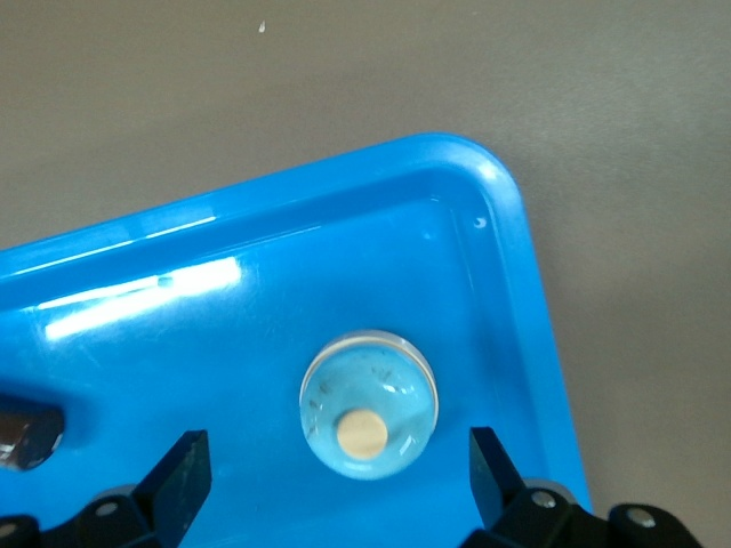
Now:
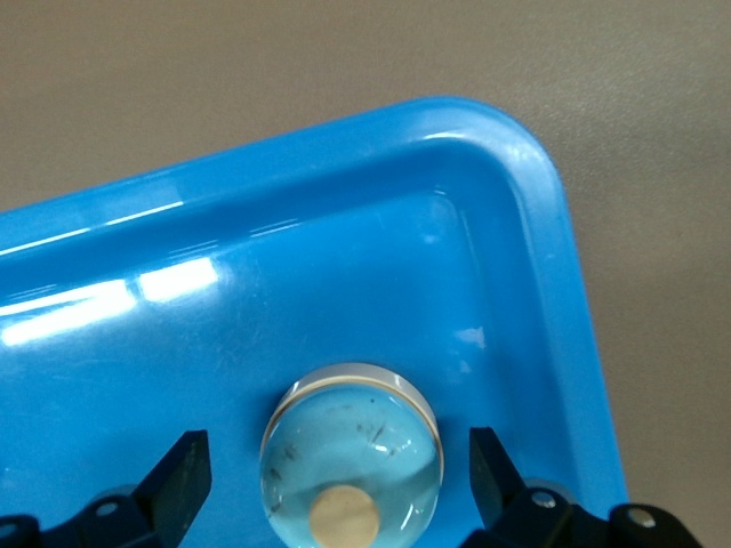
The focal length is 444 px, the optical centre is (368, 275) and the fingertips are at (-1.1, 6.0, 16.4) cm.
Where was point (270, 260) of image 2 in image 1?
[294, 257]
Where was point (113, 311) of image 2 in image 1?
[165, 298]
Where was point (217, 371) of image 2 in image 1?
[260, 340]
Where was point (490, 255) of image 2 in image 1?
[473, 247]
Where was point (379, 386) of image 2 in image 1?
[389, 345]
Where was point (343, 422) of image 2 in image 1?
[361, 366]
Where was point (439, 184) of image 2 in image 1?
[433, 194]
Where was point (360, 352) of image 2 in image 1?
[374, 322]
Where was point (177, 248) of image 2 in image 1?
[215, 249]
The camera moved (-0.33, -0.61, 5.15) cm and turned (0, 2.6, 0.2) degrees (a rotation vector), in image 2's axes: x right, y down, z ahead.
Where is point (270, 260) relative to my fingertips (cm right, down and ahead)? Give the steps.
In image 1: (294, 257)
Lens distortion: small
Corrected for the turn = (294, 257) rotated by (0, -2.6, -0.2) degrees = (273, 257)
Shift in x = 273 - 270 = 3 px, too small to triangulate
Depth by eye ≈ 16.0 cm
Right of the camera = (x - centre x) * depth / focal length = (270 - 368) * 16.0 / 444 = -3.5 cm
Down from the camera = (y - centre y) * depth / focal length = (260 - 275) * 16.0 / 444 = -0.5 cm
Offset = (right, down, depth) - fingertips = (-3.5, -0.5, 16.0) - (-1.1, 6.0, 16.4) = (-2.4, -6.5, -0.4) cm
If I closed now, would that point be between the fingertips? no
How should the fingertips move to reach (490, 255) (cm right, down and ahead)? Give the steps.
In image 1: (473, 247)
Lens distortion: small
Corrected for the turn = (473, 247) rotated by (0, -2.6, -0.2) degrees = (452, 247)
Shift in x = 452 - 490 = -38 px
Pixels from centre = 452 - 368 = 84 px
Depth = (focal length * move right - pixels from centre * move ahead) / shift = (444 * (-0.33) - 84 * 5.15) / (-38) = (-146.52 - 432.6) / (-38) = -579.12 / (-38) = 15.2 cm
Right of the camera = (x - centre x) * depth / focal length = (490 - 368) * 15.2 / 444 = 4.2 cm
Down from the camera = (y - centre y) * depth / focal length = (255 - 275) * 15.2 / 444 = -0.7 cm
Offset = (right, down, depth) - fingertips = (4.2, -0.7, 15.2) - (-1.1, 6.0, 16.4) = (5.3, -6.7, -1.2) cm
If I closed now, would that point be between the fingertips? no
